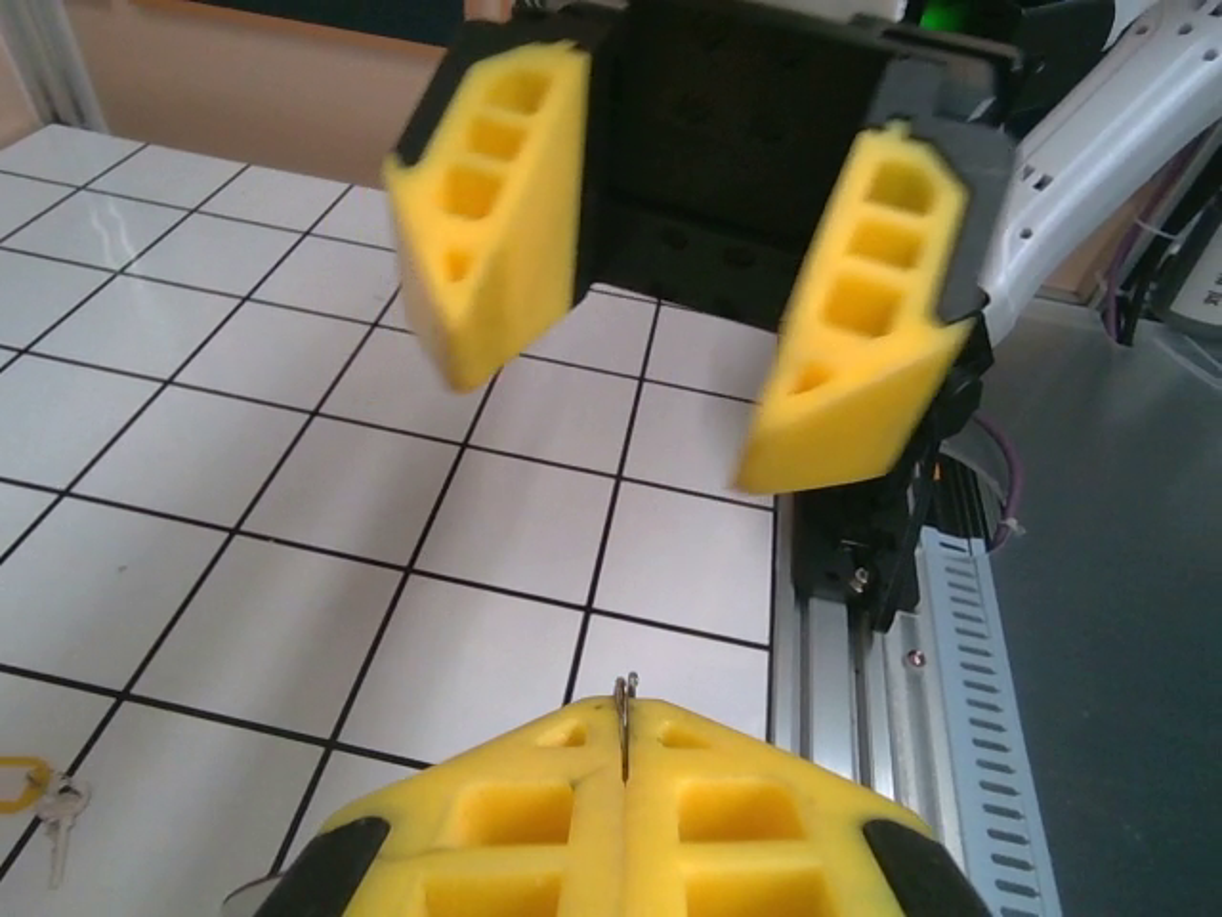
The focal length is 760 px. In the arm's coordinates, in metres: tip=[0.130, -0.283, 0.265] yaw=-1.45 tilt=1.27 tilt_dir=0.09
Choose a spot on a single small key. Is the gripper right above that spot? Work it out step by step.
Single small key: at (54, 818)
Where the gripper would land: below the image
Offset right in the image: about -0.201 m
Offset up in the image: about 0.075 m
Image right, in the arm's axes = (cos(yaw), sin(yaw)) = (cos(-1.45), sin(-1.45)) = (0.121, -0.993)
Image up, in the arm's axes = (-sin(yaw), cos(yaw)) = (0.993, 0.121)
Move = offset right * image right + offset up * image up = -0.201 * (0.121, -0.993) + 0.075 * (0.993, 0.121) = (0.050, 0.209) m
Goal = tip + move = (0.130, -0.283) + (0.050, 0.209) = (0.180, -0.074) m
Distance to move = sqrt(0.050^2 + 0.209^2) = 0.215 m
Lined up (within 0.02 m)? 0.215 >= 0.02, so no
